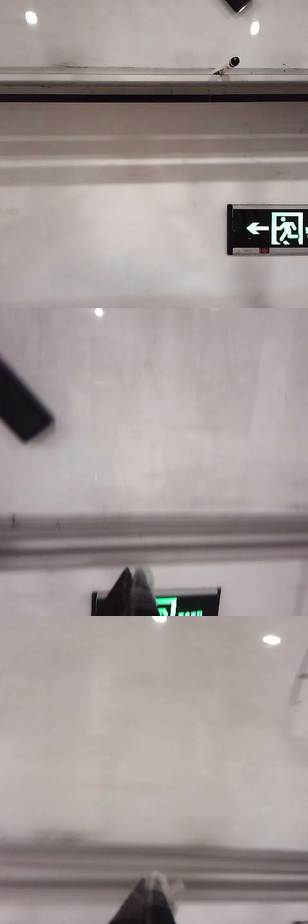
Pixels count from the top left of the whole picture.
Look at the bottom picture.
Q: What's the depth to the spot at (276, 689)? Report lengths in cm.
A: About 40.7 cm
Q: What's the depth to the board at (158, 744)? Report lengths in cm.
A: About 40.7 cm
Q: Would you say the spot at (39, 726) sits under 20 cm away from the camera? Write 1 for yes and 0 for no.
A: 0
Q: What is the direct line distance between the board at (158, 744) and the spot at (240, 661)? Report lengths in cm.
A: About 16.2 cm
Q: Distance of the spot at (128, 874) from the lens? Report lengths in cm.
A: About 41.4 cm
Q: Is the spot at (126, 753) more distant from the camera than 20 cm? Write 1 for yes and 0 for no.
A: 1
